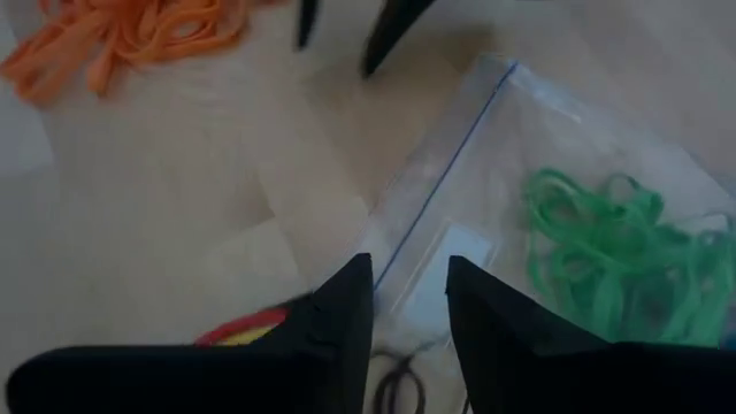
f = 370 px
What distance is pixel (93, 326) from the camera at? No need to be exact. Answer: Approximately 16 cm.
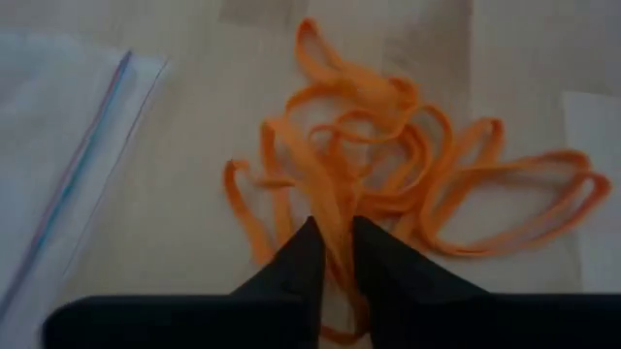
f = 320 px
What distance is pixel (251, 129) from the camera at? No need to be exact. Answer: Approximately 14 cm.
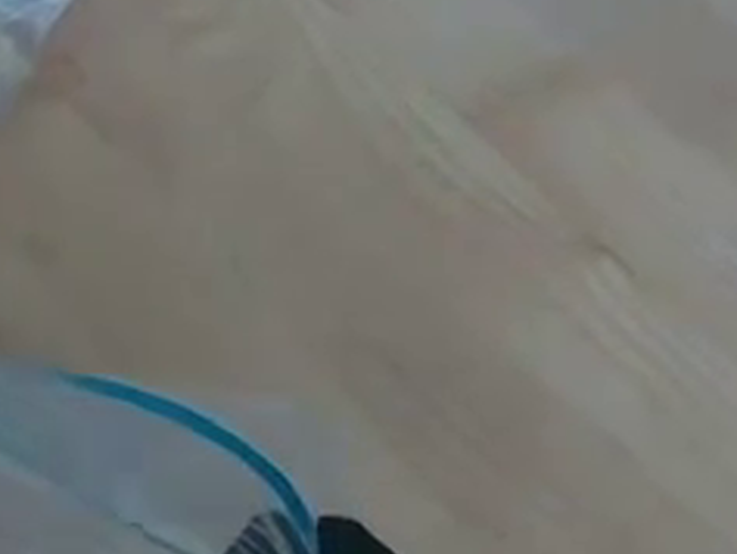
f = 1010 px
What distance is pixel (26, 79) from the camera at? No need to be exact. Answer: Approximately 32 cm.
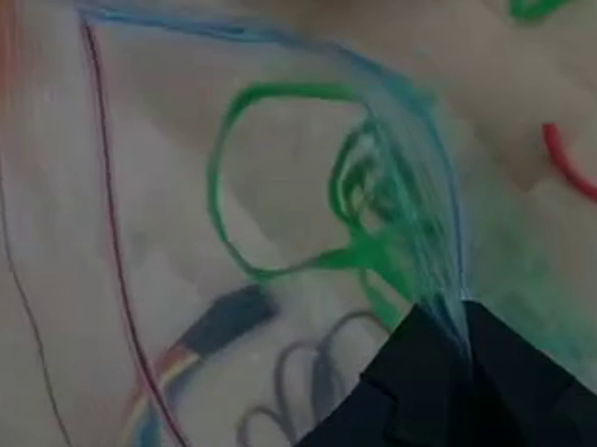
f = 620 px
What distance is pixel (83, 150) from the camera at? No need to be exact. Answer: Approximately 31 cm.
